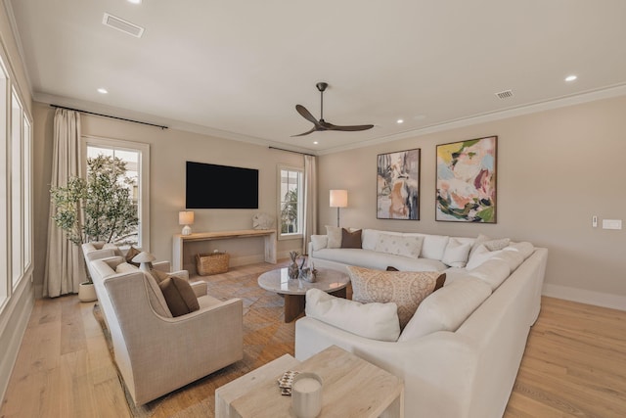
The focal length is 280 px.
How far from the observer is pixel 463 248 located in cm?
376

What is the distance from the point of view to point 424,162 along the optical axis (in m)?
5.07

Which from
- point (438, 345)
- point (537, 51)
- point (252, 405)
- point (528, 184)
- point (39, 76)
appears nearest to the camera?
point (252, 405)

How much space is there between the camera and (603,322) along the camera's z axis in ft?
9.82

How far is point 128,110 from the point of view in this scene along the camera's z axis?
4.23 m

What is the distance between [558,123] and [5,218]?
6.12 m

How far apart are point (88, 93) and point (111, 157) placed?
949 mm

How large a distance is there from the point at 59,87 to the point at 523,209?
6.46 meters

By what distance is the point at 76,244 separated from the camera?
147 inches

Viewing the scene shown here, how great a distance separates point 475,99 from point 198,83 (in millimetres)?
3602

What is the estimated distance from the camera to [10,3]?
202cm

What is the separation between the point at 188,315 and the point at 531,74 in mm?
4080

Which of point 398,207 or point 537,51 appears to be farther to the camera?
point 398,207

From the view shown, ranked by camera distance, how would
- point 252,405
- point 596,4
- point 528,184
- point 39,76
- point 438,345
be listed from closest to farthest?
point 252,405 < point 438,345 < point 596,4 < point 39,76 < point 528,184

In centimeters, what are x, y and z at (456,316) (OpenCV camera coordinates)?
(64, 48, 123)

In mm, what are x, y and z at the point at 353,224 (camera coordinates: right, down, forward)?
(931, 359, 6316)

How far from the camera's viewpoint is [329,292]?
3.00 metres

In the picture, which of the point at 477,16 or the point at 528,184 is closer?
the point at 477,16

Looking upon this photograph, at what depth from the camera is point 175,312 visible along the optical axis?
189 centimetres

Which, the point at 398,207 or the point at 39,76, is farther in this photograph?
the point at 398,207

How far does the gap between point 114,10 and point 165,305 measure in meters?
2.22

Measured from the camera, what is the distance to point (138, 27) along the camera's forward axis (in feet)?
7.44

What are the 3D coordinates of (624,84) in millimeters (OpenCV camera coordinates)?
(3648, -1454, 3225)
